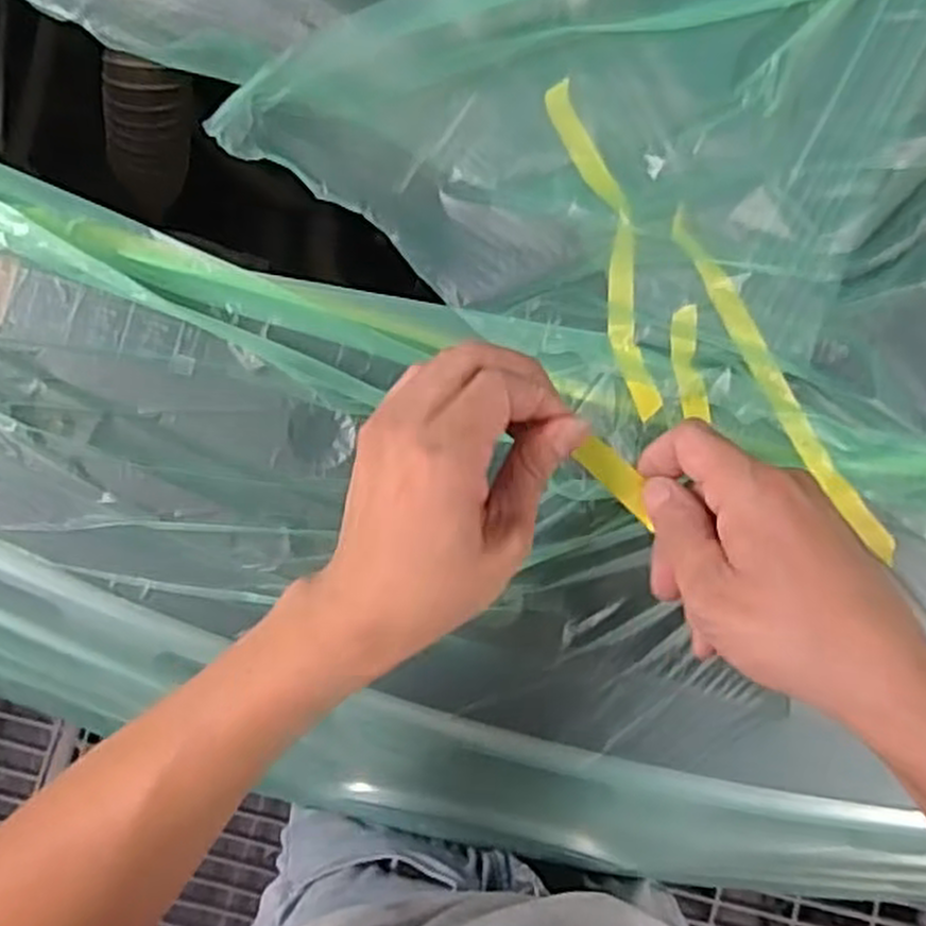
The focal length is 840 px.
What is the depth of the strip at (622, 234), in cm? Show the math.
Edge pixels: (566, 80), (657, 414)
Actual size ≈ 19.8 cm
Size in the image = √((657 - 566)² + (414 - 80)²) = 346 px
Distance = focal length × actual size / size in the image = 840 × 19.8 / 346 = 48.1 cm
